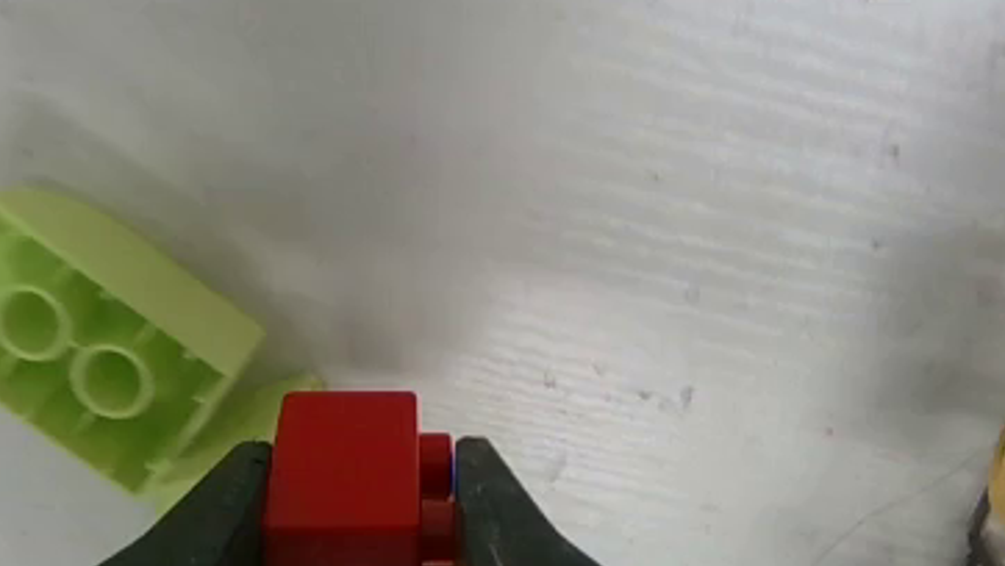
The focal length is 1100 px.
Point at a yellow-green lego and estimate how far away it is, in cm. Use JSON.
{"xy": [87, 339], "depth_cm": 17.6}
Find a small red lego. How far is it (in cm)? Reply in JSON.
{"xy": [348, 547], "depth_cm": 12.6}
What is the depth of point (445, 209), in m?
0.18
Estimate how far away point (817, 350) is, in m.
0.18
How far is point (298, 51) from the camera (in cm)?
17.5
